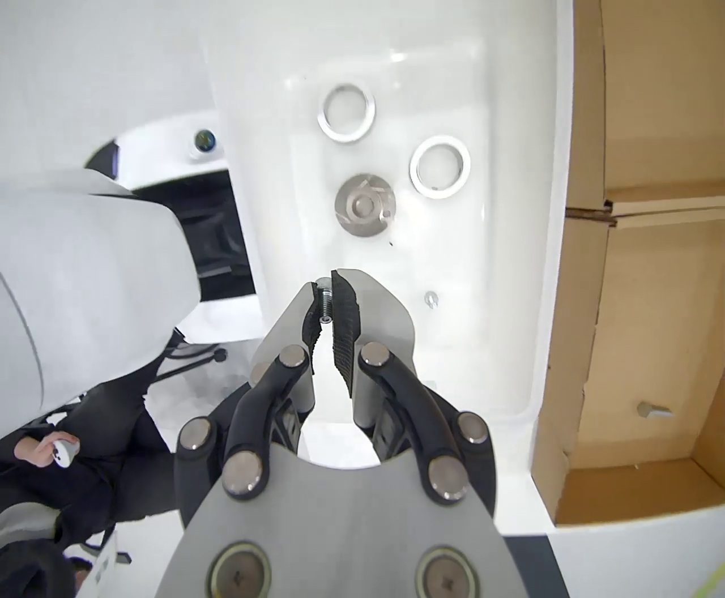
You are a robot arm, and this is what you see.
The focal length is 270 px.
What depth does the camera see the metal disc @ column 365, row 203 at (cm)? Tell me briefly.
About 23.6 centimetres from the camera.

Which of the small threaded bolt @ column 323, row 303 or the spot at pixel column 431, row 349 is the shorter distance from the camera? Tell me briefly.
Looks like the small threaded bolt @ column 323, row 303.

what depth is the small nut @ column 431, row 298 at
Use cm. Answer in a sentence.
It's roughly 26.8 centimetres from the lens.

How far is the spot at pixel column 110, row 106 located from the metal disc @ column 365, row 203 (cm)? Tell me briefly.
About 123.1 centimetres, straight-line.

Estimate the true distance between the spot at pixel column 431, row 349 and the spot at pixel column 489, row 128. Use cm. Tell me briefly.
About 21.2 centimetres.

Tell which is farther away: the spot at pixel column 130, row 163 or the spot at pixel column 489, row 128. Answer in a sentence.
I'd go with the spot at pixel column 130, row 163.

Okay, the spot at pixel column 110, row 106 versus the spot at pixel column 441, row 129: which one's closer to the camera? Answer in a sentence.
That would be the spot at pixel column 441, row 129.

